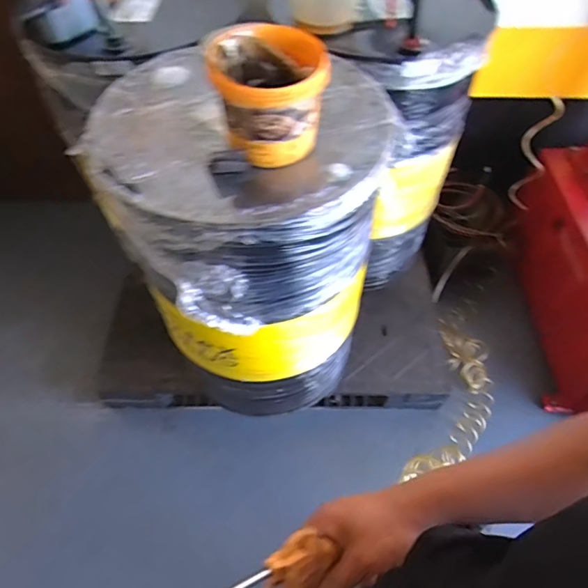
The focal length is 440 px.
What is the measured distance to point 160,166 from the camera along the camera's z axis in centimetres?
75.5

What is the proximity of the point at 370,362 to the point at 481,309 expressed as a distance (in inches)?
20.88

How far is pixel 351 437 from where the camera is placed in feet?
4.866

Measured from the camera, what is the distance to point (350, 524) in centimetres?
40.8

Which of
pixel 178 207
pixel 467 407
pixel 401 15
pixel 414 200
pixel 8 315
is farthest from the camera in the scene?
pixel 8 315

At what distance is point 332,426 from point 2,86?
6.092ft

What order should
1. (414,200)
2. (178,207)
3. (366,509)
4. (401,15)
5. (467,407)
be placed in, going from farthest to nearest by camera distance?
(467,407) > (414,200) > (401,15) > (178,207) > (366,509)

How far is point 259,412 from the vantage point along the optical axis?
132.2 centimetres

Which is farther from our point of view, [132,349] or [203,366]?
[132,349]

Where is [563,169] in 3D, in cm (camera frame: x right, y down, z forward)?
(100.2, -46.3, 164.0)

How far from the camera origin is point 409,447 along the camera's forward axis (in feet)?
4.968

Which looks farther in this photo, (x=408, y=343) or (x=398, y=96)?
(x=408, y=343)

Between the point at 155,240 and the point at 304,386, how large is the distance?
0.658 meters

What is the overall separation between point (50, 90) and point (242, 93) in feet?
2.393

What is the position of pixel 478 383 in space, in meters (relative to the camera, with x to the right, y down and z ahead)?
(0.631, 0.306, 1.508)

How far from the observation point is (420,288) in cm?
160.8

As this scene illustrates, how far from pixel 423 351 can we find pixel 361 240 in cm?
65.9

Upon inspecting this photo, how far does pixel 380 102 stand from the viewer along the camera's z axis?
85.8 centimetres

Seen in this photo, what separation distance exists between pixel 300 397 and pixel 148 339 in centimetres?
53.6

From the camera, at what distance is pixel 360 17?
112.6 cm

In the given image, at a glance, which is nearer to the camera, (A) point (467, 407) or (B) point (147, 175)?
(B) point (147, 175)

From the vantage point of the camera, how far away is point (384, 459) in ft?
4.896

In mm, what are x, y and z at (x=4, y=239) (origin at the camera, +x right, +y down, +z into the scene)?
(-1436, -271, 2186)
